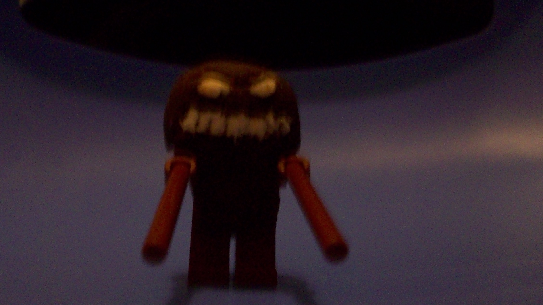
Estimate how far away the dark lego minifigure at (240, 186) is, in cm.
10.9
